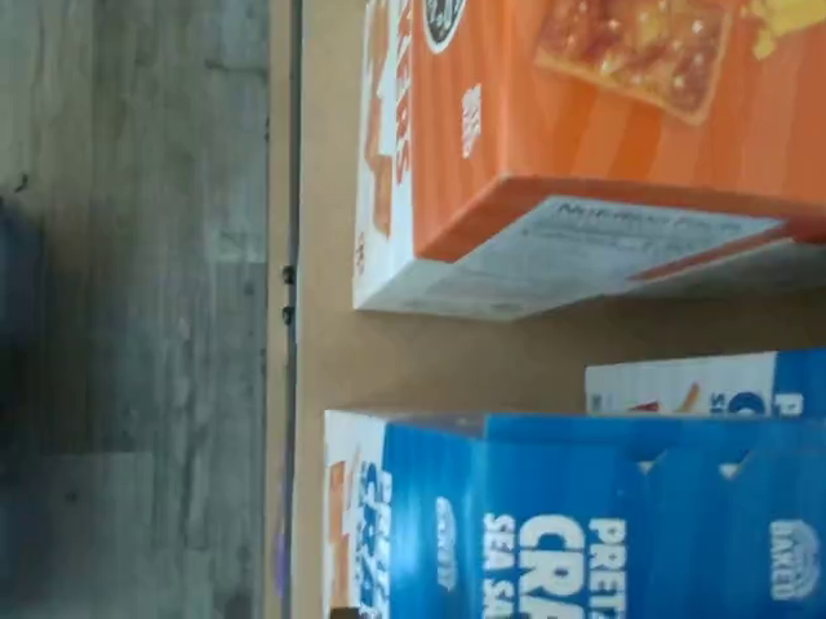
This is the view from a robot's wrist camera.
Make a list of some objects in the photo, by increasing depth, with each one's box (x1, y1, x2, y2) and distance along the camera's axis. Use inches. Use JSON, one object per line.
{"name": "blue cracker box", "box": [324, 411, 826, 619], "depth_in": 4.9}
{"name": "orange cracker box", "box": [354, 0, 826, 320], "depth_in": 5.3}
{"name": "blue cracker box", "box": [586, 348, 826, 419], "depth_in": 8.8}

